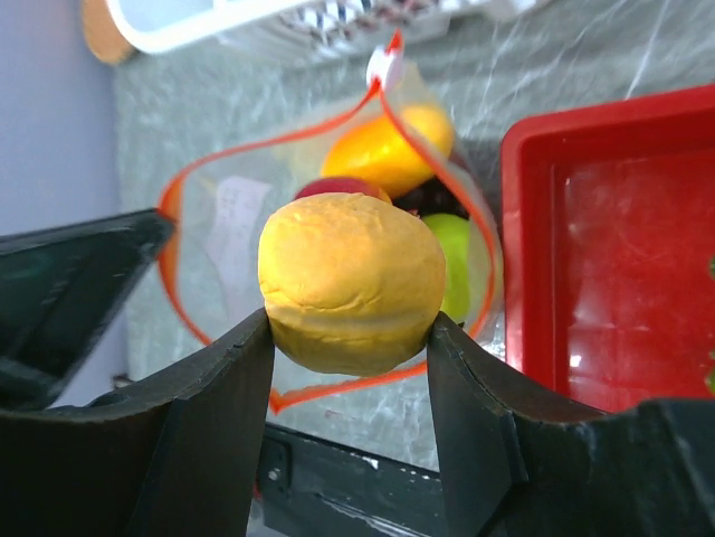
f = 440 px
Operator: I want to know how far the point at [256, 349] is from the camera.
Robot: about 120 mm
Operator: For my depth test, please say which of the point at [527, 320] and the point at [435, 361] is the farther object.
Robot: the point at [527, 320]
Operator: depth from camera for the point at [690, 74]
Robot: about 292 mm
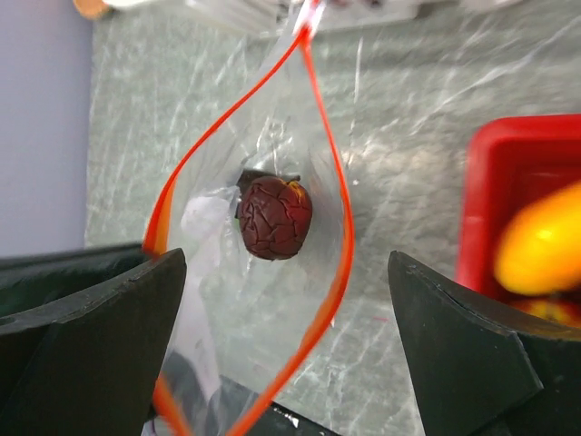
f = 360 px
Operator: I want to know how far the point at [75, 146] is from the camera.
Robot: about 636 mm
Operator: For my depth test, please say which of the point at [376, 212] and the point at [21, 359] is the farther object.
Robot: the point at [376, 212]
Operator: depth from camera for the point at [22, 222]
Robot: about 583 mm
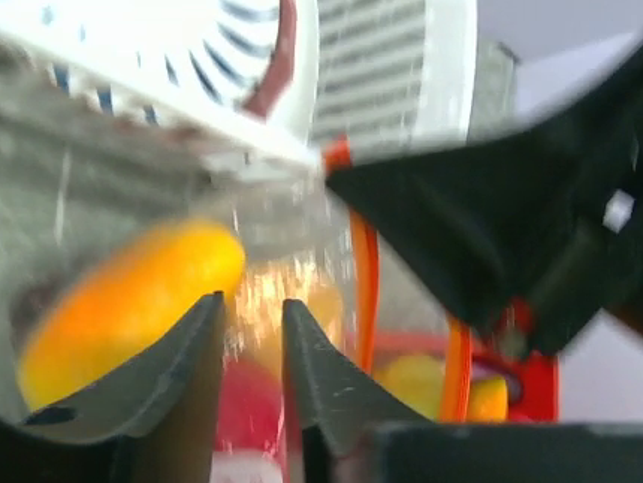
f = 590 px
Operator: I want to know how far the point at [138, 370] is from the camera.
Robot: about 93 mm
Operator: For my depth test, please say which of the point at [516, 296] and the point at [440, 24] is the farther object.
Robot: the point at [440, 24]
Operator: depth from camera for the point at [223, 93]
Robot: about 355 mm
